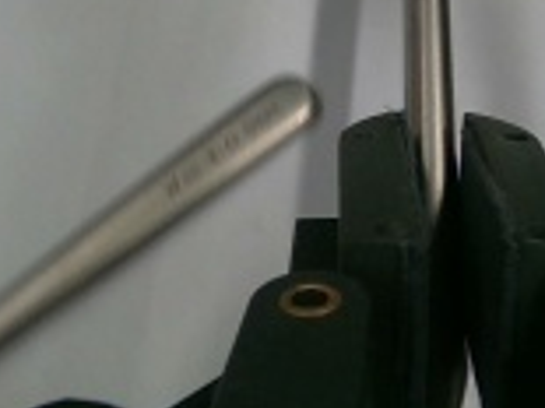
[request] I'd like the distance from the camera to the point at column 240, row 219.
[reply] About 6.3 in
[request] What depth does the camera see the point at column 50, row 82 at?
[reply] About 6.9 in
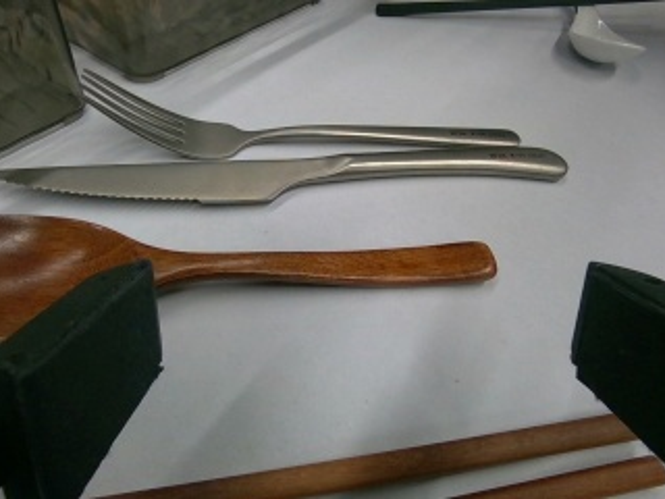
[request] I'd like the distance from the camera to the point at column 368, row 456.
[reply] About 4.6 in
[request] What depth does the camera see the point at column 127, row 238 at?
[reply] About 5.4 in
